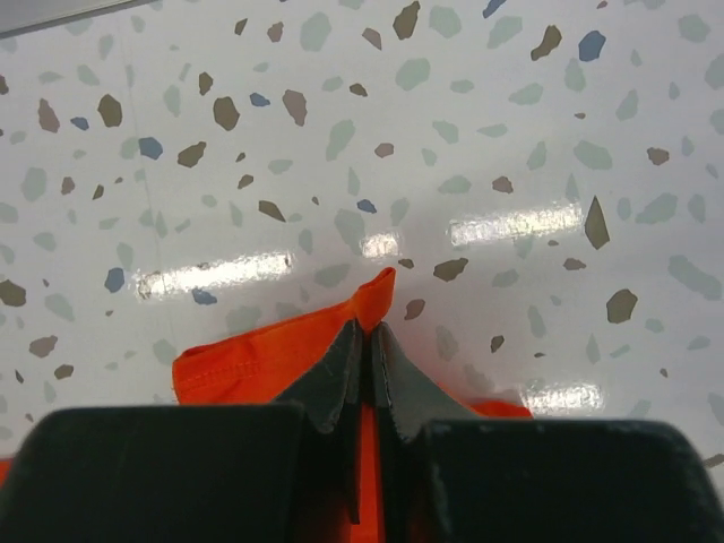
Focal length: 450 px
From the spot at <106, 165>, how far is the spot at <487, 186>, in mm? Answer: ~219 millimeters
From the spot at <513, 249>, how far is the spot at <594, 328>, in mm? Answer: ~61 millimeters
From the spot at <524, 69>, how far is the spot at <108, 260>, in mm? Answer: ~259 millimeters
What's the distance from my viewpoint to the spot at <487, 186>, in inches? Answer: ~9.3 inches
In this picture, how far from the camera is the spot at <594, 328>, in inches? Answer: ~9.3 inches
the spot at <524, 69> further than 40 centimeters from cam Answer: nope
